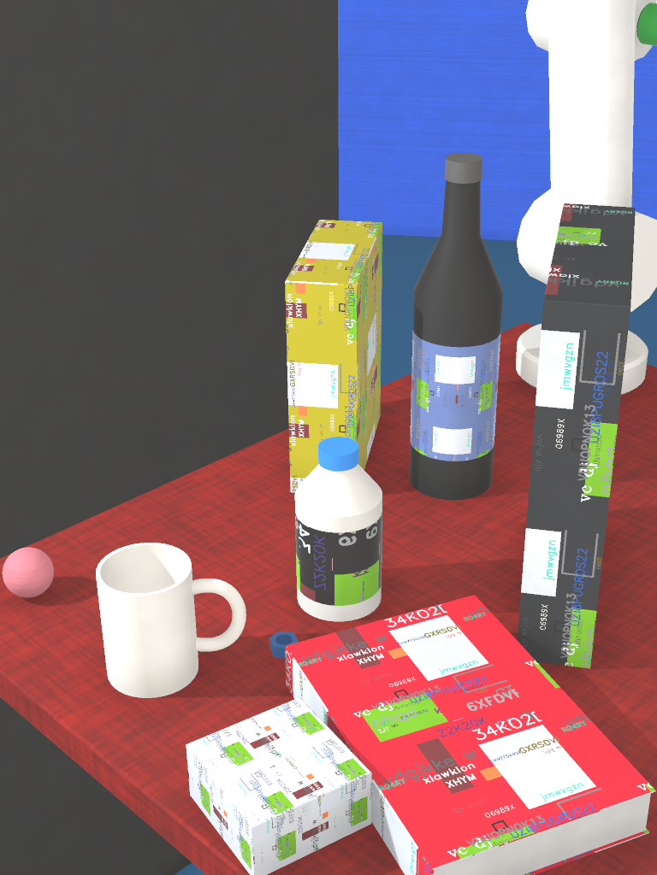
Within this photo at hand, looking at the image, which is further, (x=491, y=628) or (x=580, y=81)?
(x=580, y=81)

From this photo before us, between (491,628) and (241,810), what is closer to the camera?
(241,810)

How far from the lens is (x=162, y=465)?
160.4 centimetres

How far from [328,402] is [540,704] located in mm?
363

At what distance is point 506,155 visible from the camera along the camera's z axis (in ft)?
14.024

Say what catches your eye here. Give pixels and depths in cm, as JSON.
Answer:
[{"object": "book", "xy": [468, 744], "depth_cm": 80.1}, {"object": "box", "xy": [334, 341], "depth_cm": 106.9}]

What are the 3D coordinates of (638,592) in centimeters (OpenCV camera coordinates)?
(24.7, 12.4, 100.6)

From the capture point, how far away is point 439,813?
749mm

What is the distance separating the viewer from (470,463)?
3.672ft

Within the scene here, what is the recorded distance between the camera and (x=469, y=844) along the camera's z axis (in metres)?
0.727

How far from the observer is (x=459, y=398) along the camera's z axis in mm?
1086

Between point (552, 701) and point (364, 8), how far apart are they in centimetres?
364.9

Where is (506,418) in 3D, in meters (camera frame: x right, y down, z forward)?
(0.180, -0.019, 1.275)

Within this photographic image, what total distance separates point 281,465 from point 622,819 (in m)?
0.523

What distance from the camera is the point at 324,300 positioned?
3.455 feet

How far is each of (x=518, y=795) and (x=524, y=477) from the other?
451 mm

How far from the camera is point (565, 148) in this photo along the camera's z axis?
1.220 metres

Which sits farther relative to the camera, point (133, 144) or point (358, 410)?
point (133, 144)
